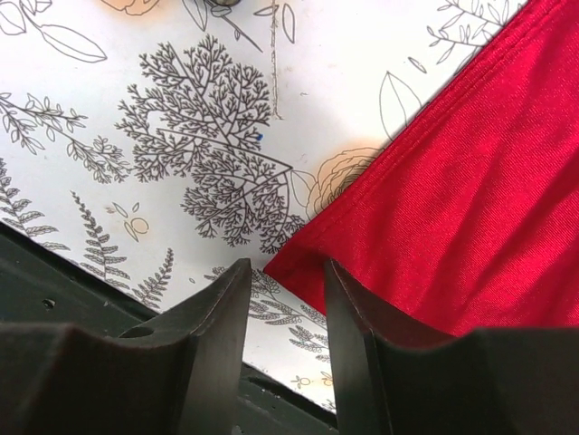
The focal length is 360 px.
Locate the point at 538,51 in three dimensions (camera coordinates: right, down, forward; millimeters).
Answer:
(78, -53, 110)

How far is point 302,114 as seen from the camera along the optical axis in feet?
0.402

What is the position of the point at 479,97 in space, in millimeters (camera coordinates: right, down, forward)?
(63, -41, 117)

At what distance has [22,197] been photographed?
141mm

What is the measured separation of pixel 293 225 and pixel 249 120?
45mm

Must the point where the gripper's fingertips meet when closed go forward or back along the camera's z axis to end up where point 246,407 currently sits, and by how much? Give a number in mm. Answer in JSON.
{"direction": "forward", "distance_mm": 59}

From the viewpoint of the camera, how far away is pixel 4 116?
0.125 meters

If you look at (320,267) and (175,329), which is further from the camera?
(320,267)

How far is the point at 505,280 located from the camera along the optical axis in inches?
6.05

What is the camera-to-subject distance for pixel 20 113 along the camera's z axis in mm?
125

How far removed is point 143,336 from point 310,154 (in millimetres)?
84

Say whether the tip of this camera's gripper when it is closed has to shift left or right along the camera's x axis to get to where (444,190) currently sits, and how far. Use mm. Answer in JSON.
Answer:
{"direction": "right", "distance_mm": 60}

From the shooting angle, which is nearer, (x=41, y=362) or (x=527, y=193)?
(x=41, y=362)

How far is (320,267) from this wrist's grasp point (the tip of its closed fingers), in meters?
0.015

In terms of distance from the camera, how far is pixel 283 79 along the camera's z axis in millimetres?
117

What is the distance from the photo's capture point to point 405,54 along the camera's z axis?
4.41 inches

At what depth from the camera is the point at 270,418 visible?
0.213 meters

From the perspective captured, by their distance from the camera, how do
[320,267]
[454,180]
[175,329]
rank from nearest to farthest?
1. [175,329]
2. [454,180]
3. [320,267]

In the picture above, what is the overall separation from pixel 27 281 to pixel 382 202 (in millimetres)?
165

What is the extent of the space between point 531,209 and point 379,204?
0.059m

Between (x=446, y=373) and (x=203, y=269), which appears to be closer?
(x=446, y=373)

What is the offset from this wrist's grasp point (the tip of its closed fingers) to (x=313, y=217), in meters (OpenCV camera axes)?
(0.011, -0.021, -0.007)

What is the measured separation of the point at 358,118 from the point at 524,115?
0.185ft

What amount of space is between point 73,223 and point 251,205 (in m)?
0.075

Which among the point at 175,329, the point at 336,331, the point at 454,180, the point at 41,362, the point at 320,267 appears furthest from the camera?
the point at 320,267

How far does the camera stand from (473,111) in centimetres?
12.0

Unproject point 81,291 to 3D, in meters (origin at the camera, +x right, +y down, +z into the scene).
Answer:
(-0.099, 0.033, 0.167)
